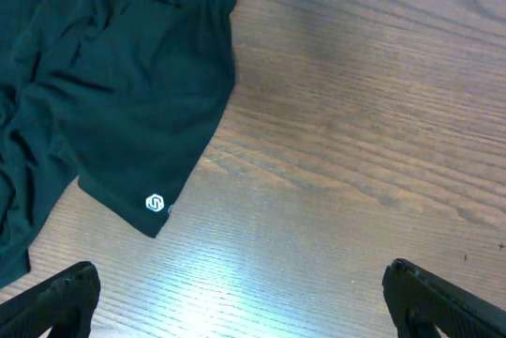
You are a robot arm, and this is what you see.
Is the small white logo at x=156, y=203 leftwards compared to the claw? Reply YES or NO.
YES.

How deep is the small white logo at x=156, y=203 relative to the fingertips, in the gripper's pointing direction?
Roughly 19.5 cm.

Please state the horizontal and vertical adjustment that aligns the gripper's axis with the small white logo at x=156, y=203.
Left 8.9 cm / down 9.7 cm.

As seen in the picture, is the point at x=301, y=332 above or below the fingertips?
Below.

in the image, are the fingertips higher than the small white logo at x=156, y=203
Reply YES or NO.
NO.

